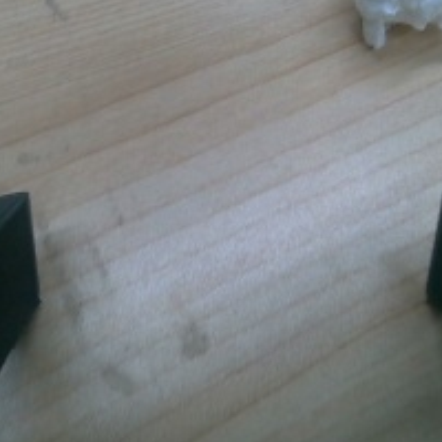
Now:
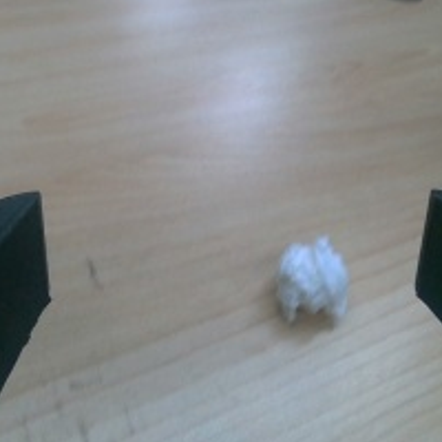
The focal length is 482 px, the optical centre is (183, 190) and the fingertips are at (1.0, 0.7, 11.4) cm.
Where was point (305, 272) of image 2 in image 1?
out of view
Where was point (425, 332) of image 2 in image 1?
out of view
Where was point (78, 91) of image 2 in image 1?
out of view
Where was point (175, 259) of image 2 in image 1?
out of view
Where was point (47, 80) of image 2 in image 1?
out of view
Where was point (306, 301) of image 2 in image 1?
[413, 1]
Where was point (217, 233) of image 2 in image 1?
out of view
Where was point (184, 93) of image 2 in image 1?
out of view
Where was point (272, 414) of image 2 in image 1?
[350, 188]
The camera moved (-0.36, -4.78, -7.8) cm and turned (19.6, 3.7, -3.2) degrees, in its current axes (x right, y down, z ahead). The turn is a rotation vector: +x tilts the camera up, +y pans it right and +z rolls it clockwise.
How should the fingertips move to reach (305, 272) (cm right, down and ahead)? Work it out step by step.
Match in image 1: out of view, so can't triangulate
Depth ≈ 20.1 cm
Right of the camera = (x - centre x) * depth / focal length = (305 - 183) * 20.1 / 482 = 5.1 cm
Down from the camera = (y - centre y) * depth / focal length = (272 - 190) * 20.1 / 482 = 3.4 cm
From the fingertips = (right, down, depth) - fingertips = (5.1, 3.4, 20.1) - (1.0, 0.7, 11.4) = (4.1, 2.7, 8.7) cm
Is that point where the fingertips would close? no
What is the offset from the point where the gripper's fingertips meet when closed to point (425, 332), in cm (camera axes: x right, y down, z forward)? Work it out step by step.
Match in image 1: out of view, so can't triangulate
Depth ≈ 21.9 cm
Right of the camera = (x - centre x) * depth / focal length = (425 - 183) * 21.9 / 482 = 11.0 cm
Down from the camera = (y - centre y) * depth / focal length = (332 - 190) * 21.9 / 482 = 6.5 cm
From the fingertips = (right, down, depth) - fingertips = (11.0, 6.5, 21.9) - (1.0, 0.7, 11.4) = (10.0, 5.8, 10.5) cm
Is that point where the fingertips would close? no
